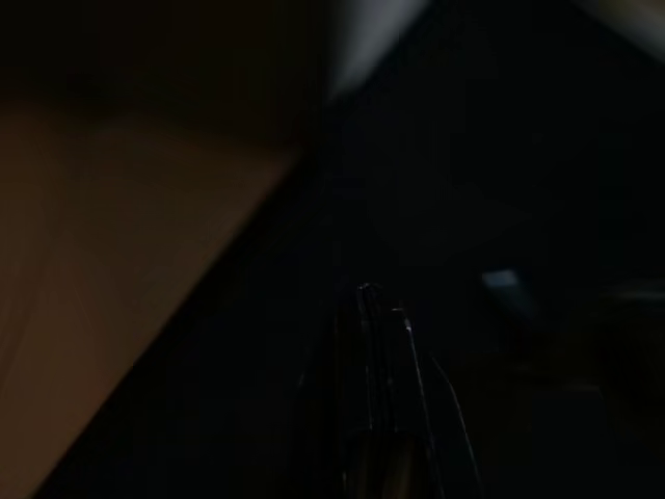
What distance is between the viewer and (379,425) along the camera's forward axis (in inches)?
2.71

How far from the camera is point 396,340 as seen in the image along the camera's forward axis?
8.1 centimetres
